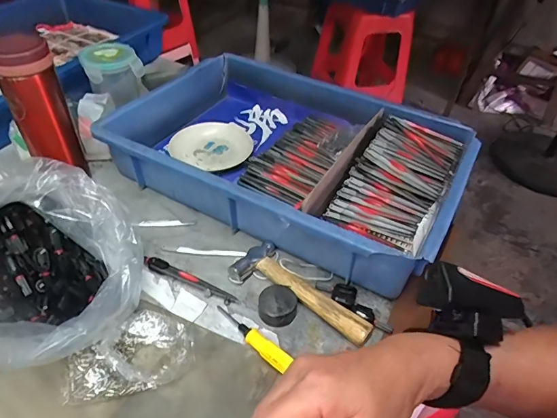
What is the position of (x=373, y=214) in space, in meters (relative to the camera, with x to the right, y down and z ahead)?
(0.119, 0.006, 0.515)

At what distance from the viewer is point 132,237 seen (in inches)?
16.50

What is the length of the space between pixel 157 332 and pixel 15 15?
33.03 inches

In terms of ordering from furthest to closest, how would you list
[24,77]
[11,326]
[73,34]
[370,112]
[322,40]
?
1. [322,40]
2. [73,34]
3. [370,112]
4. [24,77]
5. [11,326]

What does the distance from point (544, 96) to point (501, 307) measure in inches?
88.94

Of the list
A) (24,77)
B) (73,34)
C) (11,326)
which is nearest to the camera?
(11,326)

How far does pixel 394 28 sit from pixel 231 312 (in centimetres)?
174.6

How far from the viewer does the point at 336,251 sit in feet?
1.361

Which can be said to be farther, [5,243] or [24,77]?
[24,77]

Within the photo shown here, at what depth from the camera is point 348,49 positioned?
186.7 cm

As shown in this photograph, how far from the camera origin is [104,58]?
60.4 centimetres

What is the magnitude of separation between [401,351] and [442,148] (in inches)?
14.40

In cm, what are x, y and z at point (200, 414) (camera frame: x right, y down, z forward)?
(-6.5, 17.1, 34.1)

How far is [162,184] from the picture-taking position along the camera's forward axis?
532 millimetres

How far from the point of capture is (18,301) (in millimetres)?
370

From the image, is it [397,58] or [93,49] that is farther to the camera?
[397,58]

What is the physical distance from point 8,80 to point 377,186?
1.426ft

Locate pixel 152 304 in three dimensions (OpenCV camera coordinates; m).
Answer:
(-0.128, 0.097, 0.419)

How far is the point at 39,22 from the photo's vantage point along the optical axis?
2.938ft

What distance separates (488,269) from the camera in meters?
1.403

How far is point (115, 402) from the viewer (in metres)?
0.346

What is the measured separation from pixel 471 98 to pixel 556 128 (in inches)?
17.50

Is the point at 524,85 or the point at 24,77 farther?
the point at 524,85
